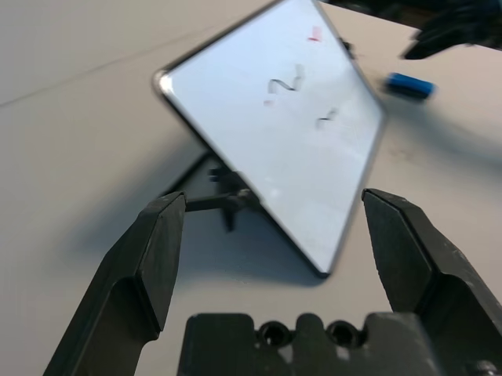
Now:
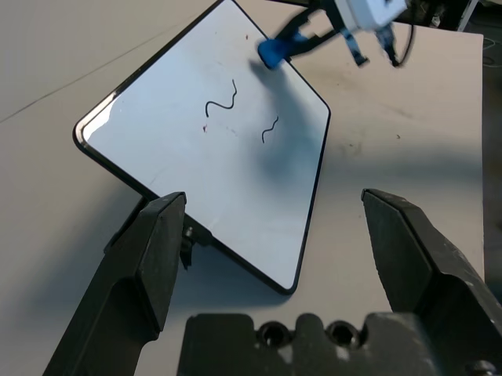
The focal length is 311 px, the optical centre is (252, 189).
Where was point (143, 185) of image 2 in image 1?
[207, 140]
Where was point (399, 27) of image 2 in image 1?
[467, 46]
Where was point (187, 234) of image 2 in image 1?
[241, 194]
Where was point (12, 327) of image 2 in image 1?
[65, 255]
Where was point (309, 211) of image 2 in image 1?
[354, 205]
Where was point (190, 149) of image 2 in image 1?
[253, 118]
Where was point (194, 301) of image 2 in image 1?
[232, 265]
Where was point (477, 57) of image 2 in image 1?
out of view
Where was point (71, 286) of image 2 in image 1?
[120, 230]
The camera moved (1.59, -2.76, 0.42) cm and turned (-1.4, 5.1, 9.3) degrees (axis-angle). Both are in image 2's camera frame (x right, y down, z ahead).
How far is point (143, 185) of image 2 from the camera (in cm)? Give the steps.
Match in image 1: (207, 140)
Lens distortion: small
Corrected for the turn = (207, 140) rotated by (1.4, -5.1, -9.3) degrees = (170, 142)
Shift in y = 142 − 185 = -43 px
Pixels from centre = 142 − 189 = -47 px
Depth = (focal length × move down − pixels from centre × move ahead) / shift = (311 × (-2.76) − (-47) × 0.42) / (-43) = (-858.36 − (-19.74)) / (-43) = -838.62 / (-43) = 19.5 cm
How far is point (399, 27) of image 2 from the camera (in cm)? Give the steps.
Match in image 1: (467, 46)
Lens distortion: small
Corrected for the turn = (467, 46) rotated by (1.4, -5.1, -9.3) degrees = (406, 15)
Shift in y = 15 − 27 = -12 px
Pixels from centre = 15 − 189 = -174 px
Depth = (focal length × move down − pixels from centre × move ahead) / shift = (311 × (-2.76) − (-174) × 0.42) / (-12) = (-858.36 − (-73.08)) / (-12) = -785.28 / (-12) = 65.4 cm
